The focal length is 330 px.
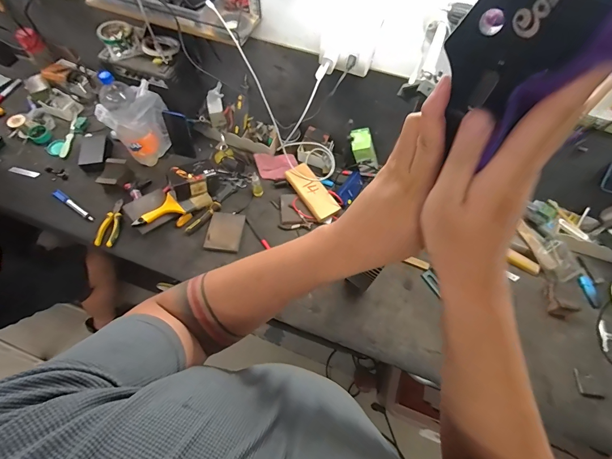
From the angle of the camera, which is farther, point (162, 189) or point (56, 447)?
point (162, 189)

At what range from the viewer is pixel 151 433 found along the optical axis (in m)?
0.23

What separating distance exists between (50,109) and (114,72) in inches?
15.81

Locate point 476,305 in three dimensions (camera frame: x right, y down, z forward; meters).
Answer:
(0.144, 0.064, 0.279)

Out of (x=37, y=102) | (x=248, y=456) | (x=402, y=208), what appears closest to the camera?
(x=248, y=456)

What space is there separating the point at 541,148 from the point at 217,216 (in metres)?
0.90

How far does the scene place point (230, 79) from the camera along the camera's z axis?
1.08 meters

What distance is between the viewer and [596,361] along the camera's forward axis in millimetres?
823

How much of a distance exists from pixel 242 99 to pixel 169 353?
90.1 centimetres

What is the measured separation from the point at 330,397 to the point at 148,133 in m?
0.94

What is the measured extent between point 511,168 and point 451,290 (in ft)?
0.39

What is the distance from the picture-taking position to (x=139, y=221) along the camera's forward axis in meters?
0.95

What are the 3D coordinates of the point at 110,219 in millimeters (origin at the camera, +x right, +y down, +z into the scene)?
(-591, -30, 998)

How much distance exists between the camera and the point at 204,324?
0.39 meters

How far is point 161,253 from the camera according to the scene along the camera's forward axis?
94.9cm

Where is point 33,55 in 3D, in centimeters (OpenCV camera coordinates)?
(-104.6, -66.6, 126.7)

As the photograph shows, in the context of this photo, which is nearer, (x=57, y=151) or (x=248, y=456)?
(x=248, y=456)

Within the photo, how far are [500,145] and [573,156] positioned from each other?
2.698 feet

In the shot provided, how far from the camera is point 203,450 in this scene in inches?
9.28

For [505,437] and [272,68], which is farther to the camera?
[272,68]

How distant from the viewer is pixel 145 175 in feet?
3.72

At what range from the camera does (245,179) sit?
3.597 feet

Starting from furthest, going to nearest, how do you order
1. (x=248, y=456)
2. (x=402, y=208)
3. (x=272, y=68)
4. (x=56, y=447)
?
(x=272, y=68) → (x=402, y=208) → (x=248, y=456) → (x=56, y=447)
